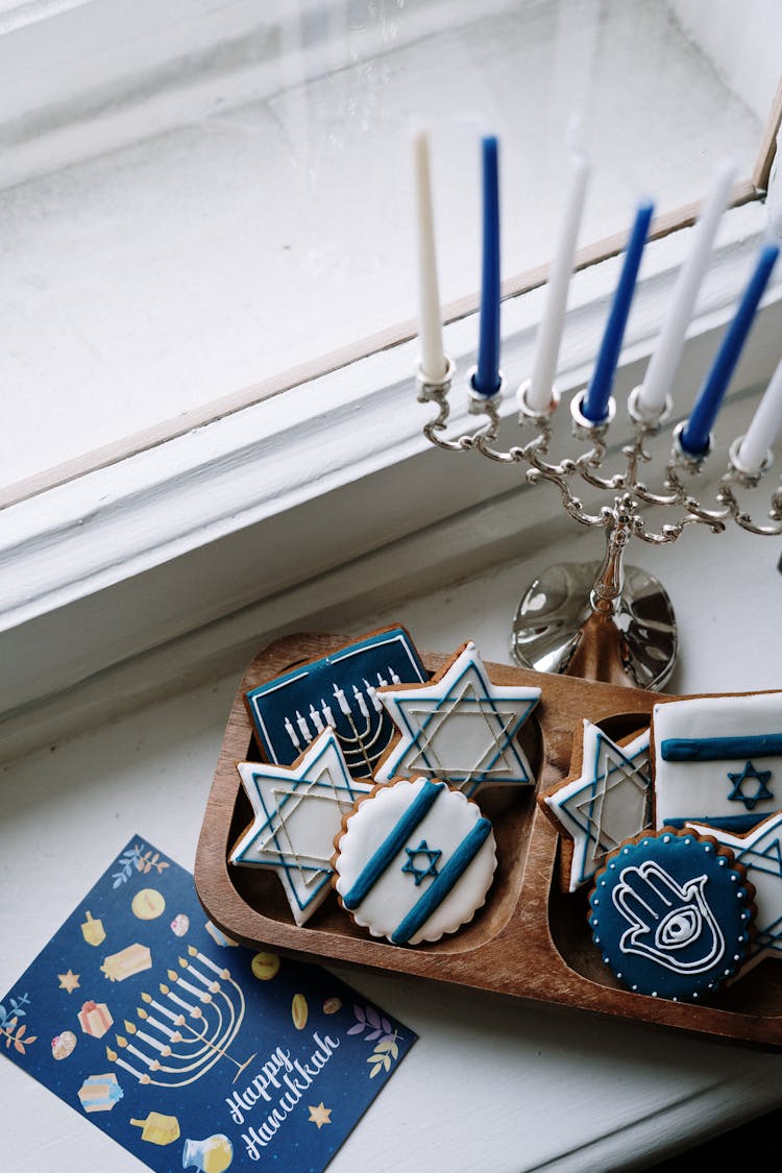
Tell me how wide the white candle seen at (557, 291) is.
0.6 cm
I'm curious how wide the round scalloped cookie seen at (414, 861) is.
6.9 cm
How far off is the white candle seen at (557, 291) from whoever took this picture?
54.9 cm
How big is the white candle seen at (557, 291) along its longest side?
9.0 cm
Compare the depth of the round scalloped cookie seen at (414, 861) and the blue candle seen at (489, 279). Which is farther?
the round scalloped cookie
